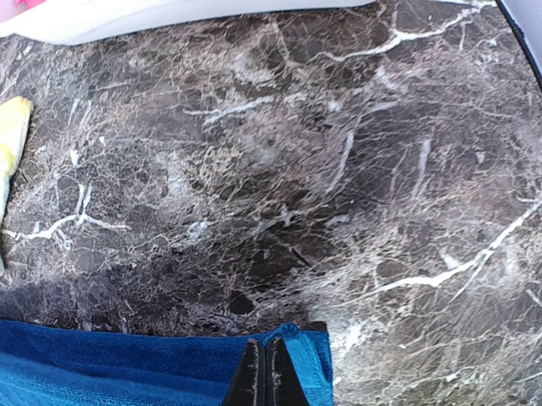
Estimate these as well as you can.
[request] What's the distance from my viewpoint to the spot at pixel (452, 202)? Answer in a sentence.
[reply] The spot at pixel (452, 202) lies at roughly 165 millimeters from the camera.
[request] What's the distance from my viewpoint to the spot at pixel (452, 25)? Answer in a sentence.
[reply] The spot at pixel (452, 25) lies at roughly 165 millimeters from the camera.
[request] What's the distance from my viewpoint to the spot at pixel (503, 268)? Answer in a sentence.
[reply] The spot at pixel (503, 268) lies at roughly 158 millimeters from the camera.
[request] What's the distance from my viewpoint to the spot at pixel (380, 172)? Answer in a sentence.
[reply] The spot at pixel (380, 172) lies at roughly 171 millimeters from the camera.
